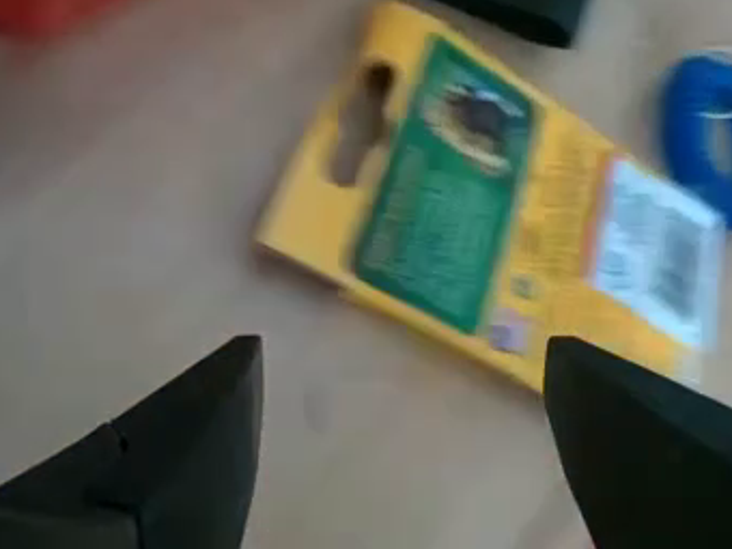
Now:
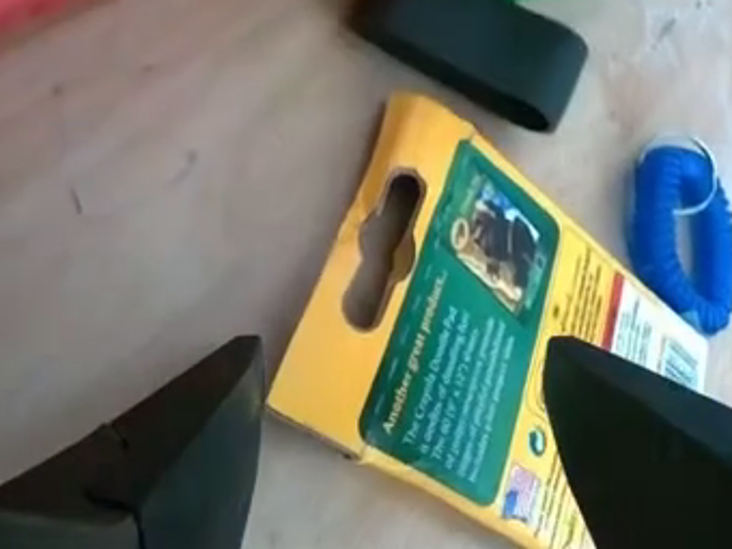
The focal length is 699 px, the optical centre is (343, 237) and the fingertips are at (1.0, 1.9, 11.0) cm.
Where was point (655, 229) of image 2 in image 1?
[687, 132]
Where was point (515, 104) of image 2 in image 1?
[536, 24]
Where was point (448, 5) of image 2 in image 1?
out of view
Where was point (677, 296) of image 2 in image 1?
[707, 189]
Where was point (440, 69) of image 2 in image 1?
out of view
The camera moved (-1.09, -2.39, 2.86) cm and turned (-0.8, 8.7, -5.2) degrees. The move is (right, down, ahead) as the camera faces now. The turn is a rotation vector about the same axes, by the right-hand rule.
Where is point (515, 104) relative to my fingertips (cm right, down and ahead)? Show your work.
Match in image 1: (536, 24)
Lens distortion: small
Without the rotation = (536, 24) rotated by (0.8, -8.7, 5.2) degrees = (444, 33)
Parallax in x = 444 - 515 = -71 px
Pixels from centre = 444 - 343 = 101 px
Depth = (focal length * move right - pixels from centre * move ahead) / parallax = (699 * (-1.09) - 101 * 2.86) / (-71) = (-761.91 - 288.86) / (-71) = -1050.77 / (-71) = 14.8 cm
Right of the camera = (x - centre x) * depth / focal length = (515 - 343) * 14.8 / 699 = 3.6 cm
Down from the camera = (y - centre y) * depth / focal length = (104 - 237) * 14.8 / 699 = -2.8 cm
Offset = (right, down, depth) - fingertips = (3.6, -2.8, 14.8) - (1.0, 1.9, 11.0) = (2.6, -4.7, 3.8) cm
If I closed now, would that point be between the fingertips? no
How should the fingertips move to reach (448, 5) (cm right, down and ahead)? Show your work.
Match in image 1: out of view, so can't triangulate
Depth ~ 13.8 cm
Right of the camera = (x - centre x) * depth / focal length = (448 - 343) * 13.8 / 699 = 2.1 cm
Down from the camera = (y - centre y) * depth / focal length = (5 - 237) * 13.8 / 699 = -4.6 cm
Offset = (right, down, depth) - fingertips = (2.1, -4.6, 13.8) - (1.0, 1.9, 11.0) = (1.1, -6.5, 2.8) cm
If I closed now, would that point be between the fingertips? no
